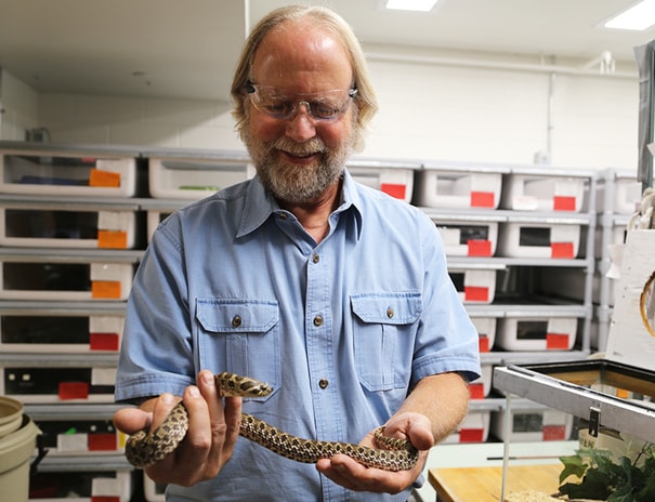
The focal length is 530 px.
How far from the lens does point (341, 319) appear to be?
1.23 meters

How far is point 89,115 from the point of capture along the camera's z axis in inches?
146

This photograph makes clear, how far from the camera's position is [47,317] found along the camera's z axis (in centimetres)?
306

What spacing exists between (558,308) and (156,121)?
304cm

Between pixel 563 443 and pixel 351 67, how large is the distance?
1.09 metres

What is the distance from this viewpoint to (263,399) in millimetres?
1175

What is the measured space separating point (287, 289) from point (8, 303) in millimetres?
2333

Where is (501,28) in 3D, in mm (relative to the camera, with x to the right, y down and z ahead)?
(1233, -1573, 3727)

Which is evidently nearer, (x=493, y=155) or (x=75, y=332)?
(x=75, y=332)

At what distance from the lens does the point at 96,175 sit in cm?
295

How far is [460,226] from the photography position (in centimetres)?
341

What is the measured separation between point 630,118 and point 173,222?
173 inches

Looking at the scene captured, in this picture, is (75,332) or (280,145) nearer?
(280,145)

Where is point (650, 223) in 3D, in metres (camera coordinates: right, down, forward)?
(0.91, -0.08, 1.48)

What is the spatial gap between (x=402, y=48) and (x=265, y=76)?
127 inches

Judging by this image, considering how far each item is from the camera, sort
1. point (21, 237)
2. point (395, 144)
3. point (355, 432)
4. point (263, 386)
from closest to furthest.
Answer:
1. point (263, 386)
2. point (355, 432)
3. point (21, 237)
4. point (395, 144)

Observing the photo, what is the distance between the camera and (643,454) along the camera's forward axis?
1174mm

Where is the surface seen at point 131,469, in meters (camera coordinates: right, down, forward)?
(-1.13, 1.26, 3.04)

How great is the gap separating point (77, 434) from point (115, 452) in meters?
0.24

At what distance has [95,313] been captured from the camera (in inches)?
116

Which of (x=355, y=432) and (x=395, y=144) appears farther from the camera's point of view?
(x=395, y=144)

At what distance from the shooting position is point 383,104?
4.13 m

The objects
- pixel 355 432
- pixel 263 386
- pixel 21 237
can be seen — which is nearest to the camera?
pixel 263 386
